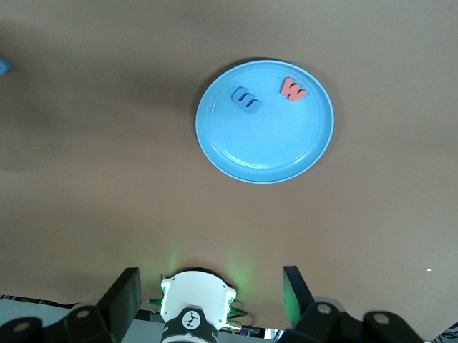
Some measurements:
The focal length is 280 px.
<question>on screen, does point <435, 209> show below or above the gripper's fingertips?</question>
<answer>above</answer>
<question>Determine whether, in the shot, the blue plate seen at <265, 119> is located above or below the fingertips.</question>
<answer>above</answer>
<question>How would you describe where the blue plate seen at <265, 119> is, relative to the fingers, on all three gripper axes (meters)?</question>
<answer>right 0.065m / up 0.109m / forward 0.263m</answer>
